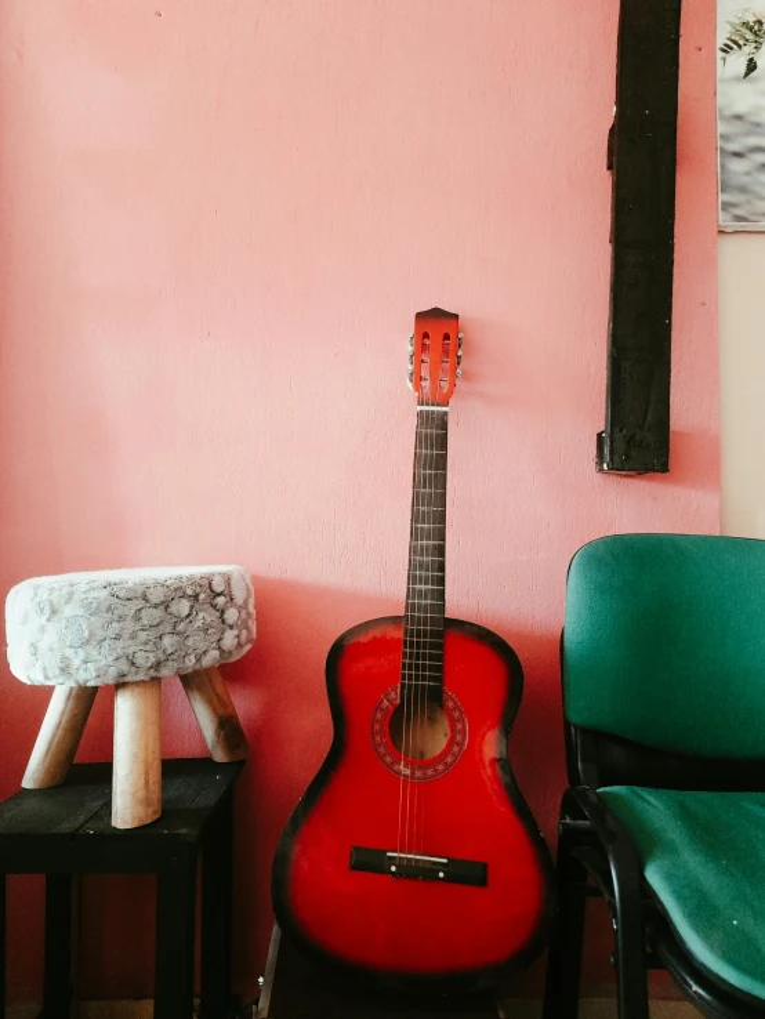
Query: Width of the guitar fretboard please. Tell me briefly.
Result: Just about 2.1 in.
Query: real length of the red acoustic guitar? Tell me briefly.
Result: I'd say 37.2 in.
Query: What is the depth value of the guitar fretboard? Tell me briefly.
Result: Its depth is about 46.6 in.
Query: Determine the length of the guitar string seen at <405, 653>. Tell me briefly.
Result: My estimate is 28.6 in.
